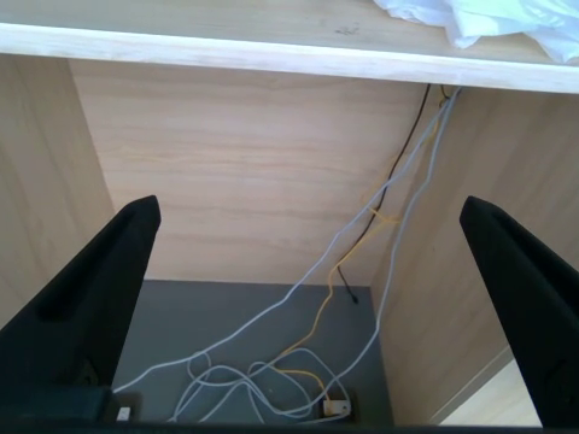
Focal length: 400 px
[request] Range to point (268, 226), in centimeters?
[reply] 106.6 centimeters
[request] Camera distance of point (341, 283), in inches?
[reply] 48.7 inches
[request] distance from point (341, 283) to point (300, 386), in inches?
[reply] 13.2 inches
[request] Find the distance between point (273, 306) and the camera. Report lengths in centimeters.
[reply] 118.2 centimeters
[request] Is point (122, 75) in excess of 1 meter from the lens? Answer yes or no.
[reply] No
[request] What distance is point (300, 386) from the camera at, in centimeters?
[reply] 104.4 centimeters
